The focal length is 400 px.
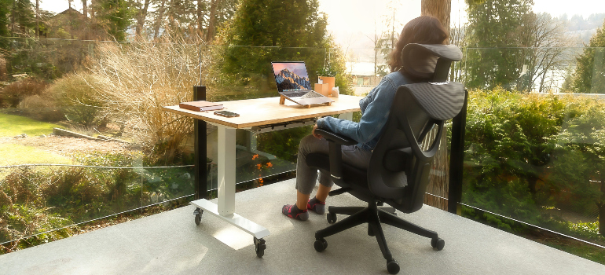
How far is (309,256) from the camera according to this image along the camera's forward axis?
2.34 metres

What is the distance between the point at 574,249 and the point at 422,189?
1.38m

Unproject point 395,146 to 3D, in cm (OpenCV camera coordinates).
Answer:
(45, 4, 193)

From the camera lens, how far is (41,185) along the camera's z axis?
2621 mm

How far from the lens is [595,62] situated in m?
2.68

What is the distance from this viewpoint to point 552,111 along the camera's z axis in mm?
2918

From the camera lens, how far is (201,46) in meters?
3.13

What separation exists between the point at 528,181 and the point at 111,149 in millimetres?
3173

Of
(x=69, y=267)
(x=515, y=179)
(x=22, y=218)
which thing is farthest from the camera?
(x=515, y=179)

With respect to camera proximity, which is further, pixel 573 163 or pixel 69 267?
pixel 573 163

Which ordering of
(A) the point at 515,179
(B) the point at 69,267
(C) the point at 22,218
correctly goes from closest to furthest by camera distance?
(B) the point at 69,267 → (C) the point at 22,218 → (A) the point at 515,179

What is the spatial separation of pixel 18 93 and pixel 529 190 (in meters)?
3.54

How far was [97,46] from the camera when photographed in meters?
2.81

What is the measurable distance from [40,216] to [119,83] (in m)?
1.16

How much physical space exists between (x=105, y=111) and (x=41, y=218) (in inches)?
37.2

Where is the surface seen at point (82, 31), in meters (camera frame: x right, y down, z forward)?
(-2.71, -1.31, 4.94)

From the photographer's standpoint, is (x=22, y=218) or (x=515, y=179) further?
(x=515, y=179)

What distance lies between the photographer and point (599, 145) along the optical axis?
8.87ft

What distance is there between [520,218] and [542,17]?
399 cm

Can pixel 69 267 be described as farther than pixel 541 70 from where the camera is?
No

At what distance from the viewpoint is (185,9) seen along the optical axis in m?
6.50

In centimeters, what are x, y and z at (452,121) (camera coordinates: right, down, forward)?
(122, -13, 326)

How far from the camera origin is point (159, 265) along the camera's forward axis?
7.13 ft
